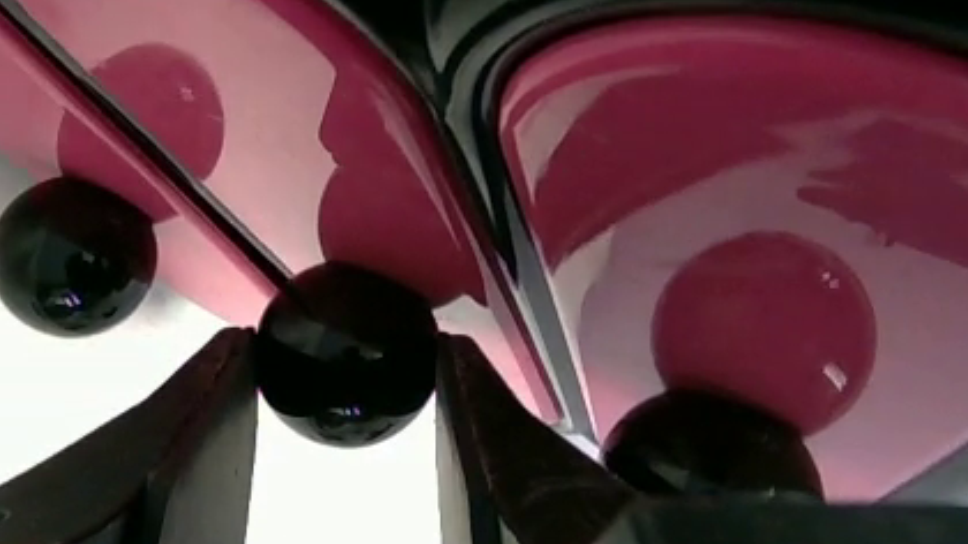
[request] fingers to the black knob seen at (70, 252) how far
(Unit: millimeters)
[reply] 53
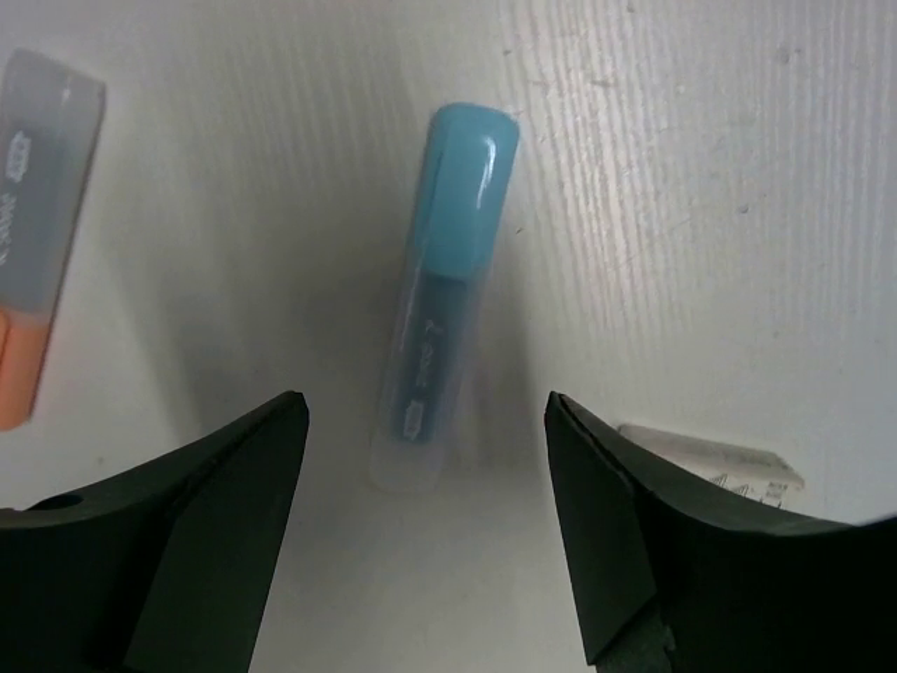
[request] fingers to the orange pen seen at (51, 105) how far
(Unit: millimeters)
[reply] 137
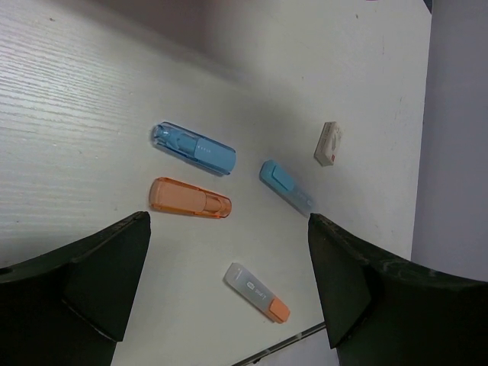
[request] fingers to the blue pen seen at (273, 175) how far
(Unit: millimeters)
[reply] 187
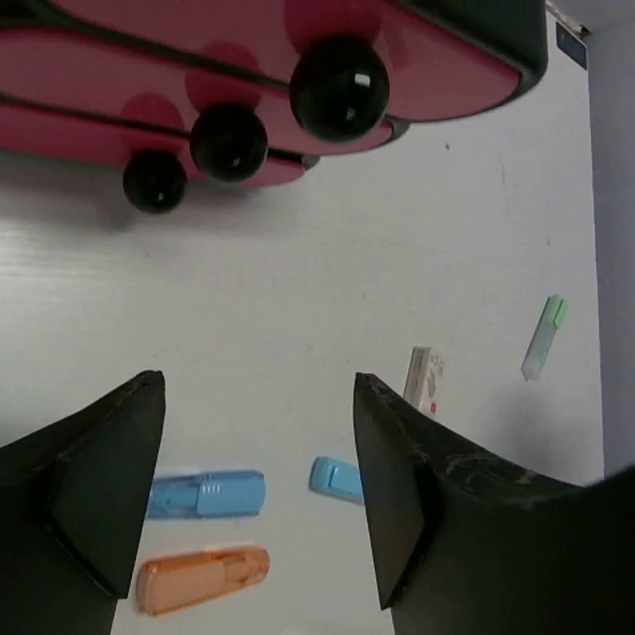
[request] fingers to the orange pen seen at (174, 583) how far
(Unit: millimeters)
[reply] 181
